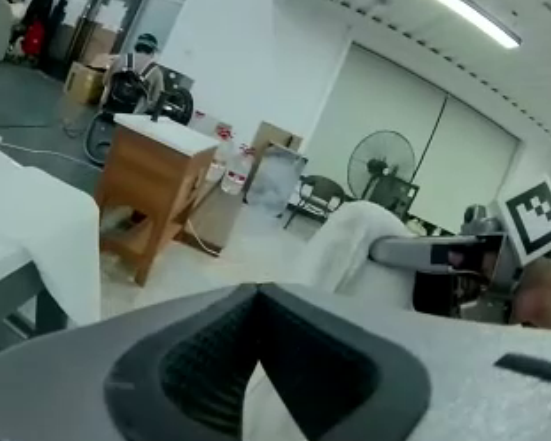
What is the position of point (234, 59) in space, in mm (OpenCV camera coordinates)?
(-537, -2165, 3158)

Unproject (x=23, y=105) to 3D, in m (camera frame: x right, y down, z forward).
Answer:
(-2.323, -0.923, 1.707)

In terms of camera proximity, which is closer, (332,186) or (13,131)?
(13,131)

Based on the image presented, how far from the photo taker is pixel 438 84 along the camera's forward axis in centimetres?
334.8

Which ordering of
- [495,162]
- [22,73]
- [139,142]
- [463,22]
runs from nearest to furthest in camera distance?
[139,142]
[463,22]
[22,73]
[495,162]

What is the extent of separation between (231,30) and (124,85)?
2143 mm

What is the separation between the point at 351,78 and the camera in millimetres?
3366

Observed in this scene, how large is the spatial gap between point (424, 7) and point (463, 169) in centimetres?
270.3

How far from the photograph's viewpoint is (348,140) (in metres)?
3.669

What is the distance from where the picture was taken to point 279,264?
2279 mm

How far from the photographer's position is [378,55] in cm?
326.1

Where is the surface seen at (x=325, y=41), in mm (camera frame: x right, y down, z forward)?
(734, -2400, 3112)

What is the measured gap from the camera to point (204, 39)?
303.7cm

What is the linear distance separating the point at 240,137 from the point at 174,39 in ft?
5.627

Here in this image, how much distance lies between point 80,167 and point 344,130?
10.721 feet

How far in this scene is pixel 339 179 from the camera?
12.646 ft

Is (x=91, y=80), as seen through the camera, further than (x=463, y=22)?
Yes

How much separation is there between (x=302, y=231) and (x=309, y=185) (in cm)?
60.3

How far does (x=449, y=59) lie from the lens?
308.6 centimetres

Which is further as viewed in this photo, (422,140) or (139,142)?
(422,140)

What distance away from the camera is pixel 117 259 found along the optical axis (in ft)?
4.573

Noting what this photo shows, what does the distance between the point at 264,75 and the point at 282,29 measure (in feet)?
2.319

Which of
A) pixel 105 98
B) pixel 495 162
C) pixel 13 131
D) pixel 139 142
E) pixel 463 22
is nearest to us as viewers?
pixel 139 142
